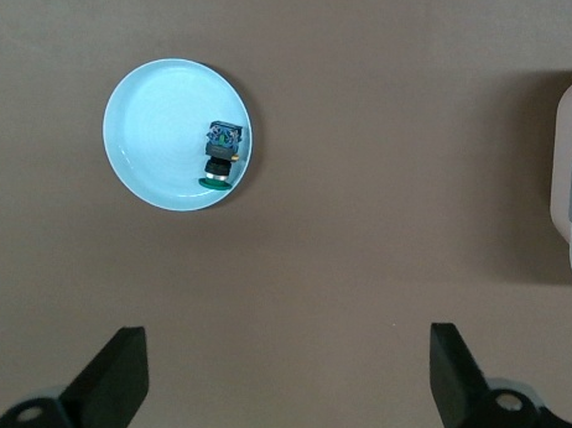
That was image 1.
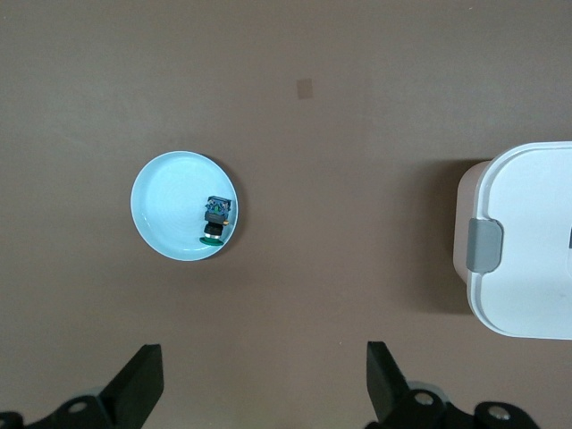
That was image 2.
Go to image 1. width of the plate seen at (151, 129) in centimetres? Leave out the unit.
18.5
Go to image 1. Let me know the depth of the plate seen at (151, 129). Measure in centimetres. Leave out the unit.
59.5
